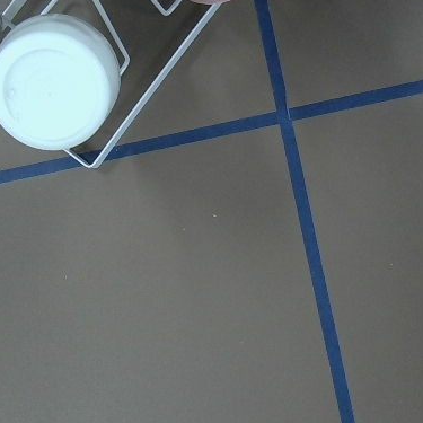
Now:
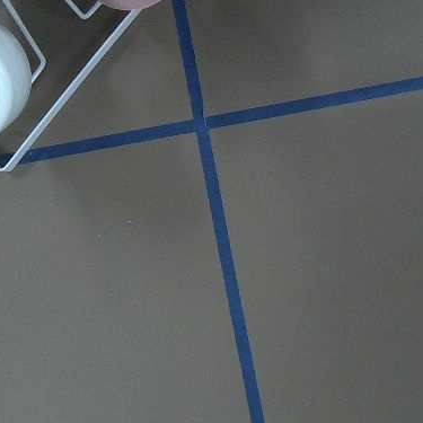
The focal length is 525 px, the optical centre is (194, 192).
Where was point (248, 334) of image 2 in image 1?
[336, 329]
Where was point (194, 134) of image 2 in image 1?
[277, 126]
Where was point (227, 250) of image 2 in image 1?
[313, 244]
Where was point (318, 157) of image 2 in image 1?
[408, 146]
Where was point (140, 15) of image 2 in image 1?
[220, 8]
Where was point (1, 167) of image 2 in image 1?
[89, 164]
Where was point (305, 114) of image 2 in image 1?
[393, 102]
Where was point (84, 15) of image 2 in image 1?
[165, 11]
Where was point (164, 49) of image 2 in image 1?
[245, 41]
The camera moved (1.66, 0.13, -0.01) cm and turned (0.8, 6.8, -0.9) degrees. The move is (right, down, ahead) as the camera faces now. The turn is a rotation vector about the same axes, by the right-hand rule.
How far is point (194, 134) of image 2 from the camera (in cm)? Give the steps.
Match in image 1: (277, 126)
Lens distortion: small
Without the rotation = (277, 126) rotated by (-0.8, -6.8, 0.9) degrees = (215, 135)
Parallax in x = 215 - 194 = 21 px
Pixels from centre = 215 - 194 = 21 px
Depth = (focal length * move right - pixels from centre * move ahead) / parallax = (525 * 1.66 - 21 * (-0.01)) / 21 = (871.5 - (-0.21)) / 21 = 871.71 / 21 = 41.5 cm
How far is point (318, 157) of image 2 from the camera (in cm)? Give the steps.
Match in image 1: (408, 146)
Lens distortion: small
Without the rotation = (408, 146) rotated by (-0.8, -6.8, 0.9) degrees = (339, 158)
Parallax in x = 339 - 318 = 21 px
Pixels from centre = 339 - 194 = 145 px
Depth = (focal length * move right - pixels from centre * move ahead) / parallax = (525 * 1.66 - 145 * (-0.01)) / 21 = (871.5 - (-1.45)) / 21 = 872.95 / 21 = 41.6 cm
